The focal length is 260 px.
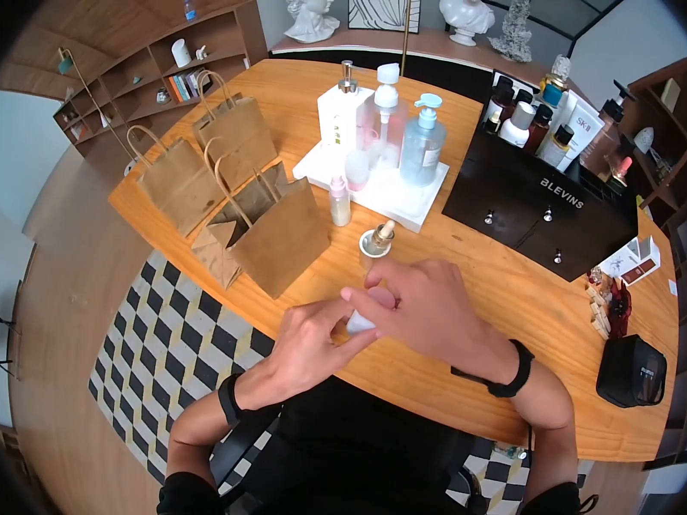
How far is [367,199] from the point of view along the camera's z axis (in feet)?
1.424

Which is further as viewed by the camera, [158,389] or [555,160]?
[158,389]

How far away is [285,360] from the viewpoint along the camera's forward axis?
252 mm

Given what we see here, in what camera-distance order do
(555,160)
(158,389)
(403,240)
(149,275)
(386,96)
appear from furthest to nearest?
(149,275) → (158,389) → (403,240) → (386,96) → (555,160)

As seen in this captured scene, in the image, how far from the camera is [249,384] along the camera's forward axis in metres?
0.262

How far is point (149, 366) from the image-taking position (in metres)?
1.011

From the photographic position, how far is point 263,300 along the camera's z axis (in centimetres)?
37.7

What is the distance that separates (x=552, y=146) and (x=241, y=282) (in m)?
0.493

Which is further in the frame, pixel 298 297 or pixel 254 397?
pixel 298 297

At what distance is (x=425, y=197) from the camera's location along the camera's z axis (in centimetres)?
42.8

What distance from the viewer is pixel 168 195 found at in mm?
376

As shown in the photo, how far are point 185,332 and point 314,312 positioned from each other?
117.0cm

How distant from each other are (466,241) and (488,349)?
0.242m

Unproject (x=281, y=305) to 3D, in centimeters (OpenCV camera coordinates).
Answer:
(-9.1, 7.1, 37.7)

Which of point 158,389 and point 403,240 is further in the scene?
point 158,389

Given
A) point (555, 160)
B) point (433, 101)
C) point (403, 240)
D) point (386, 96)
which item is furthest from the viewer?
point (403, 240)

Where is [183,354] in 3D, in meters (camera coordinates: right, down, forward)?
(-0.782, 0.471, 1.039)

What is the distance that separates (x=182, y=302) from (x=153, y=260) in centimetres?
40.0

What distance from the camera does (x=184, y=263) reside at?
0.420 meters

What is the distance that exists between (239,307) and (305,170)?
0.261m

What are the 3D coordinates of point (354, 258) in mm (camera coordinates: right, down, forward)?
(16, 1, 398)

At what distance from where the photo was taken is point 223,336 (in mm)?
1078

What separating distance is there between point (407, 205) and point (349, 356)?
0.265 m
